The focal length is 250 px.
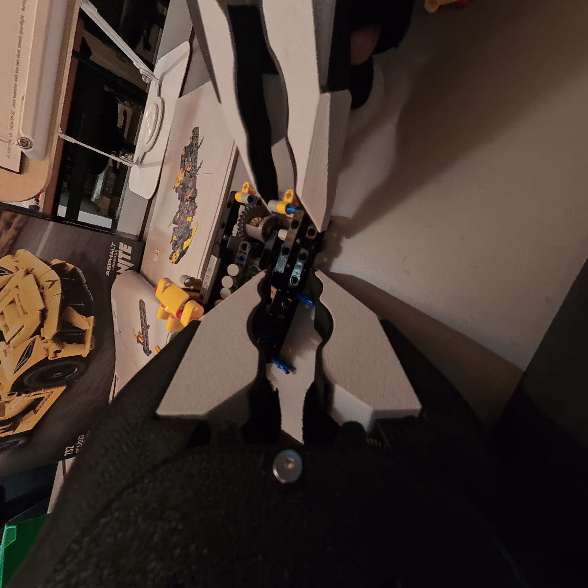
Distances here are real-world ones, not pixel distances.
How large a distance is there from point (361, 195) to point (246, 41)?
0.089 metres

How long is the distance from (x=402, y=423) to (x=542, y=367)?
5.9 centimetres

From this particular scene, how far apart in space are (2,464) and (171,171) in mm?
483

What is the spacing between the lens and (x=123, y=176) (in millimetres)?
3046

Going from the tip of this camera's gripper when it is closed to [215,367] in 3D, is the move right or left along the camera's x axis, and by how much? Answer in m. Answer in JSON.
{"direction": "left", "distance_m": 0.024}

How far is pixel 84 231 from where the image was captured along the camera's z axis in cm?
33.2

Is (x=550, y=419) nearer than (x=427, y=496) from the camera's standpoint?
No

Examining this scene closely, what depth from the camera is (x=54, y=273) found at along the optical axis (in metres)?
0.324

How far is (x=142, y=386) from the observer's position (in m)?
0.070

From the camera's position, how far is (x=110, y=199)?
10.444 ft

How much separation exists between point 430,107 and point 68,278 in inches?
17.20

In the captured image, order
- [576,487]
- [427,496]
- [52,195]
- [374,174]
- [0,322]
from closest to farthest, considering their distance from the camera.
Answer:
[427,496]
[576,487]
[374,174]
[0,322]
[52,195]

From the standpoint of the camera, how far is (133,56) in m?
0.357

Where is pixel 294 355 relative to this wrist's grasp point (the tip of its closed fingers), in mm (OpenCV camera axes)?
(0, 55, 12)

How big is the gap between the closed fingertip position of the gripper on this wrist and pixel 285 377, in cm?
7.3

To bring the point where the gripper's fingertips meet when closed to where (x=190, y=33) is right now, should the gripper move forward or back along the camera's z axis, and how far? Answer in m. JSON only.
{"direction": "forward", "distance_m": 0.199}

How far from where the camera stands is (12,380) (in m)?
0.331

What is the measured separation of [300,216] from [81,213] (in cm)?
388.7

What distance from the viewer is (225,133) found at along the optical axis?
250 mm

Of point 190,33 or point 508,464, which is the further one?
point 190,33

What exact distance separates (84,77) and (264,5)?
6.117 feet

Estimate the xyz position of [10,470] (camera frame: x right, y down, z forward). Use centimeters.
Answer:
(-41.6, 25.8, 36.1)

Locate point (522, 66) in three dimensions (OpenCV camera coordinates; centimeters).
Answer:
(9.2, -9.2, 10.0)

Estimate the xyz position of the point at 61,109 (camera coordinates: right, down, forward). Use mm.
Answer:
(-267, -212, 284)

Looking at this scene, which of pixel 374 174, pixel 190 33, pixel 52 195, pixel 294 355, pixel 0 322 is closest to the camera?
pixel 374 174

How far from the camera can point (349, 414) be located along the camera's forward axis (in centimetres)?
6.8

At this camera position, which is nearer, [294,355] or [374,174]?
[374,174]
